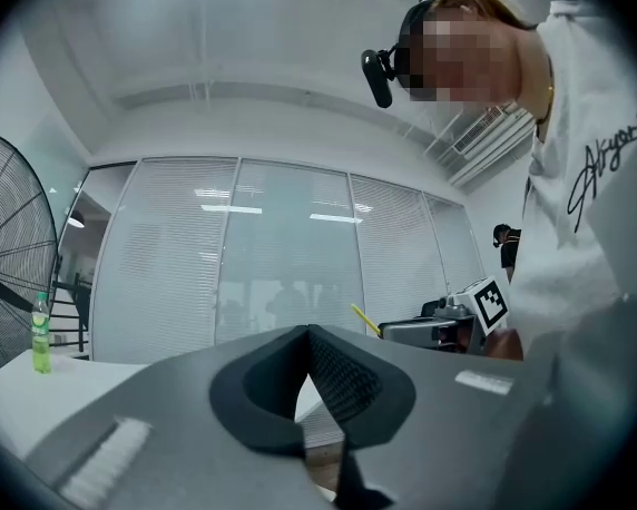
### How far does the camera sit from point <348, 317>? Tell me briefly.
Roughly 1.24 metres.

### How much more distant from the viewpoint is point <448, 189> than point <342, 192>? Tell me briefly.
Approximately 0.67 metres.

### Could you estimate how far point <348, 320> is from the camera? Answer in a sentence.
That's 1.24 metres.

### the depth at point <197, 131>? Answer in a sentence.
It's about 1.30 metres away.

### I'm wondering how far point <156, 211> is from point <348, 317>. Answer in a sentence.
They're about 1.79 metres apart.

### At what distance from the camera does point <168, 312> appear? Answer in a sentence.
I'd say 0.89 metres.

### How far off is point <156, 211> from whoever took this picture? Tell me briefly.
Close to 1.02 metres.

